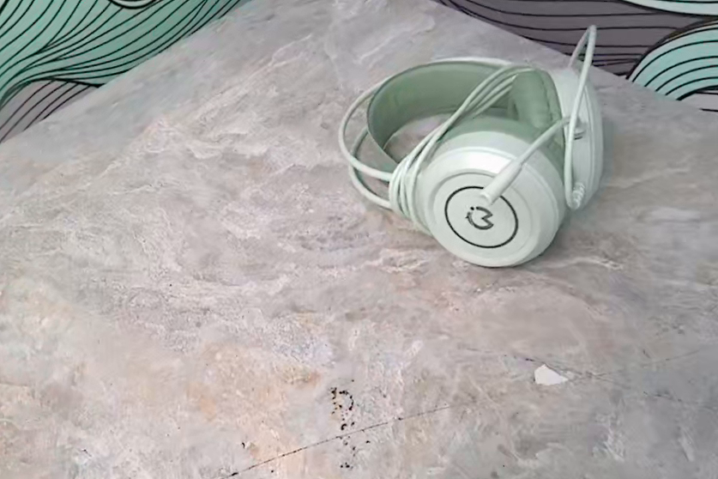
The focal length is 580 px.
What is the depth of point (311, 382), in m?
0.412
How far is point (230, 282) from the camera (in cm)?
47.5
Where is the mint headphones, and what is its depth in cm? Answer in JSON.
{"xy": [477, 182], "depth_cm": 39.1}
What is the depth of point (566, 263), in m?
0.442
